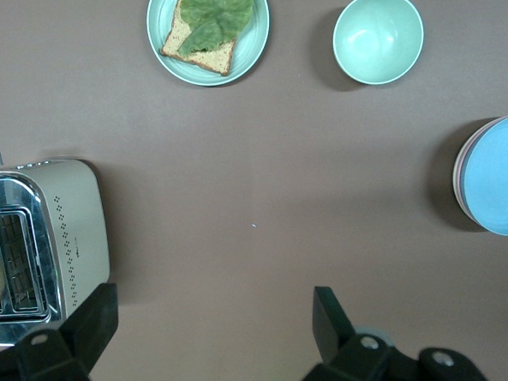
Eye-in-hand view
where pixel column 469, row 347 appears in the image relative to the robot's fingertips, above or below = Below.
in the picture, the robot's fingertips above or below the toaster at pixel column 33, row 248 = Below.
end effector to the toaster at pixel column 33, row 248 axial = 10.9 inches.
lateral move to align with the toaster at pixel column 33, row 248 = Left 10.4 inches.
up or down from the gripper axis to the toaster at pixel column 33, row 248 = Down.
